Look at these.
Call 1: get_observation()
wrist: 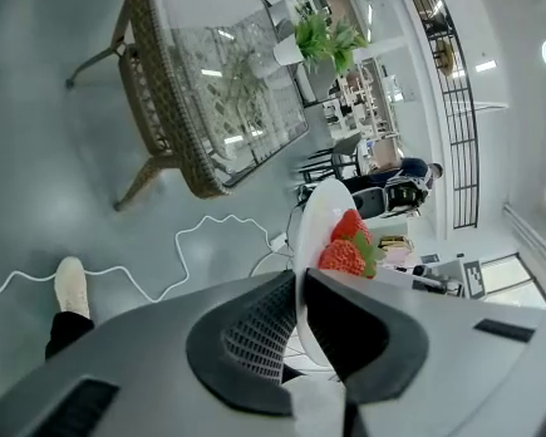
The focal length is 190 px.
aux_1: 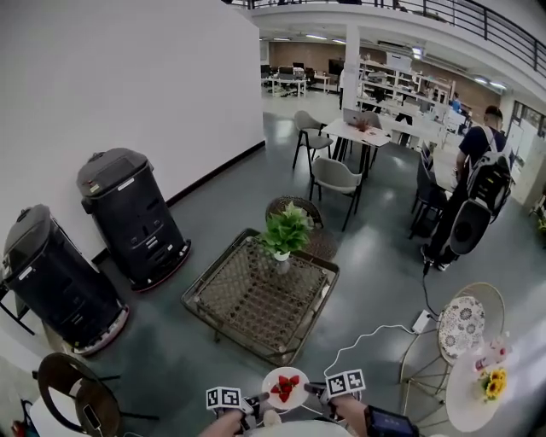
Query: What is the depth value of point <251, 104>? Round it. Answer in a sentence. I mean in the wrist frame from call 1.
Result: Its depth is about 39 cm.
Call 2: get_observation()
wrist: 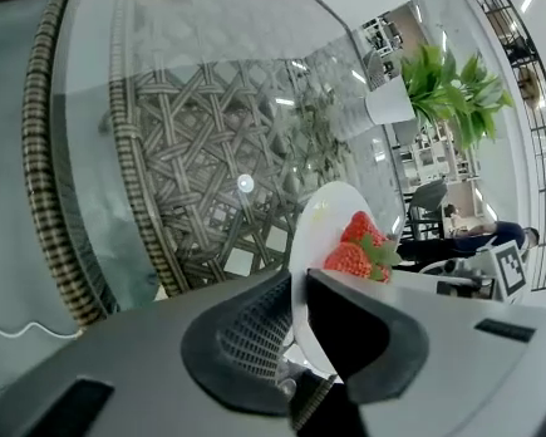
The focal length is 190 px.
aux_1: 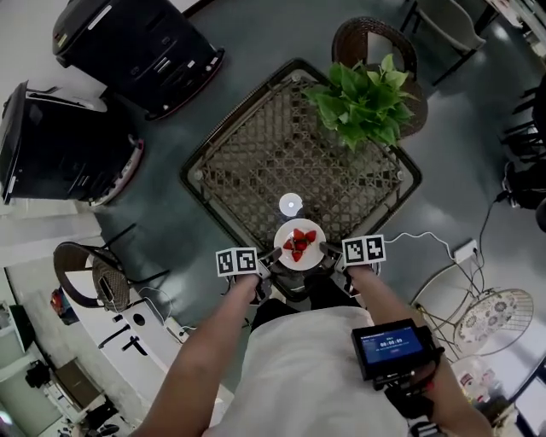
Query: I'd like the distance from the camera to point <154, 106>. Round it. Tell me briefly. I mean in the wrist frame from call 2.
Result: Looks like 10 cm.
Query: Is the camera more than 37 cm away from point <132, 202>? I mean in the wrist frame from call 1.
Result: yes
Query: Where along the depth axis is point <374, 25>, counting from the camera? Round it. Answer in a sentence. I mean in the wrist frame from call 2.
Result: It's 317 cm away.
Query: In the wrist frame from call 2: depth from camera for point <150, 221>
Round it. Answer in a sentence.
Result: It's 10 cm away.
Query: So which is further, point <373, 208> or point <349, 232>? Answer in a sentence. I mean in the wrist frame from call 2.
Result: It would be point <373, 208>.
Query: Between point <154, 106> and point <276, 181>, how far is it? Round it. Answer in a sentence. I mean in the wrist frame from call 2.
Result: It comes to 12 cm.
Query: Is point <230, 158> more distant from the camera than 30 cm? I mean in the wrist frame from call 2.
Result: no
